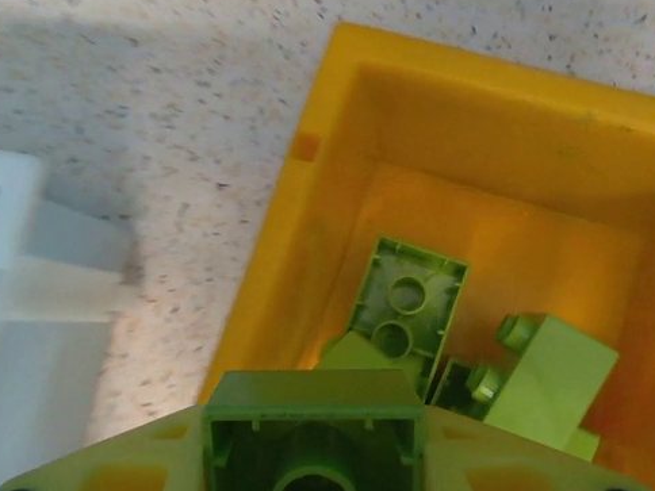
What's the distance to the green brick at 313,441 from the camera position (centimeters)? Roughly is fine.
8 cm
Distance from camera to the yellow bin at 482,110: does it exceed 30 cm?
No
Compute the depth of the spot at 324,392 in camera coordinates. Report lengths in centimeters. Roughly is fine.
8 cm
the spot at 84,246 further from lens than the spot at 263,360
Yes
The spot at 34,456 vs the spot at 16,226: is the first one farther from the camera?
Yes
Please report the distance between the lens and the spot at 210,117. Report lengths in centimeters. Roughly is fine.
22 cm
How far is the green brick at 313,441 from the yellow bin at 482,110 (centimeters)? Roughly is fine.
9 cm
